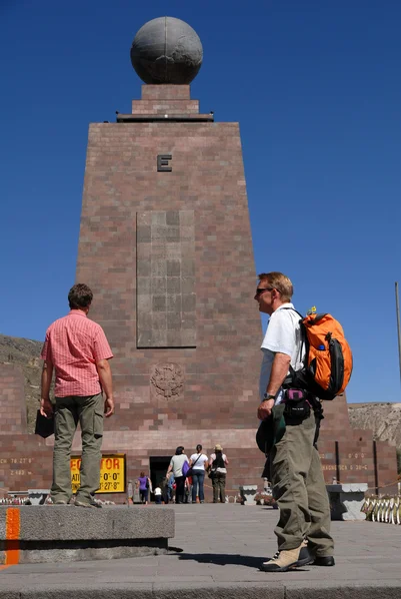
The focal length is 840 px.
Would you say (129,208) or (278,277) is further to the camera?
(129,208)

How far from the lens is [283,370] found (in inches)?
216

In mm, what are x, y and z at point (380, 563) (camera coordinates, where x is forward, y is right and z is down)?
(5430, 1160, 1704)

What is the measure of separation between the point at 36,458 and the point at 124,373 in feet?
11.5

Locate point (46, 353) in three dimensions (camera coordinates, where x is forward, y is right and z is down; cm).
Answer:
(659, -120, 43)

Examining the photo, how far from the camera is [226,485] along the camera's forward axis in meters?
21.8

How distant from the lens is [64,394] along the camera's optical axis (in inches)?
253

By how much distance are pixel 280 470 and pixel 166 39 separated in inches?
897

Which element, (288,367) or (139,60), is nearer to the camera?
(288,367)

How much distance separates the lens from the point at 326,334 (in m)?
5.55

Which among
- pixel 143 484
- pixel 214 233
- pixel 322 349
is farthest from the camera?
pixel 214 233

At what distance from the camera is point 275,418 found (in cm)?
543

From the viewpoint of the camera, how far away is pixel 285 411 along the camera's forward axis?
5.51m

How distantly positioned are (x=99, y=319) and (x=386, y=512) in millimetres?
13999

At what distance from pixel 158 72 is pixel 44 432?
21.6m

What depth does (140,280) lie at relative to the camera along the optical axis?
24328mm

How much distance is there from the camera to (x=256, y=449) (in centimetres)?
2238

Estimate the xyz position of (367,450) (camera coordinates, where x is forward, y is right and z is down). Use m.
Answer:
(22.62, 4.48, 4.07)

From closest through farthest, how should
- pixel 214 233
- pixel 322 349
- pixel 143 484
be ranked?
pixel 322 349 < pixel 143 484 < pixel 214 233

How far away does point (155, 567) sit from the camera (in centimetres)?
530

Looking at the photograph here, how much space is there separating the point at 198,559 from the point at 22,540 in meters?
1.22

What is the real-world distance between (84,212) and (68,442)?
62.6 ft

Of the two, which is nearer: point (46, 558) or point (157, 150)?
point (46, 558)
